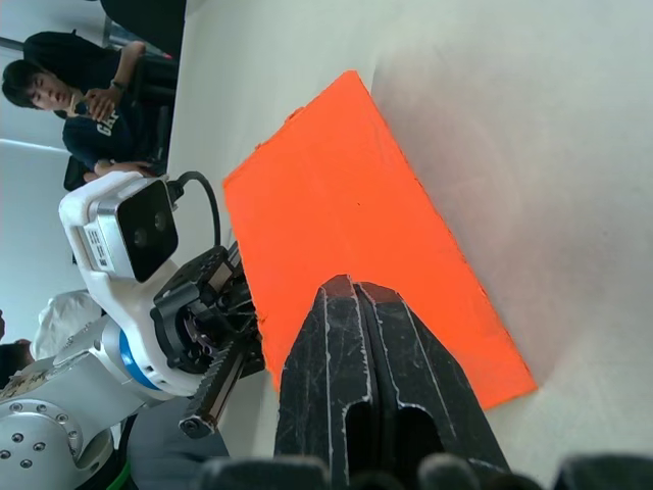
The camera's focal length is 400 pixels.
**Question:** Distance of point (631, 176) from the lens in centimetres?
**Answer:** 11 centimetres

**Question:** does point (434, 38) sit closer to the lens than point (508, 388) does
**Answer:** no

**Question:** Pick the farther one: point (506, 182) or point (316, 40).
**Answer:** point (316, 40)

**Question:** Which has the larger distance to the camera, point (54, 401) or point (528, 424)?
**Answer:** point (54, 401)

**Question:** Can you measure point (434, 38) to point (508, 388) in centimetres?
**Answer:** 14 centimetres

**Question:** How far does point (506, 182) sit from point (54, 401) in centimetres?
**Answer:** 27 centimetres

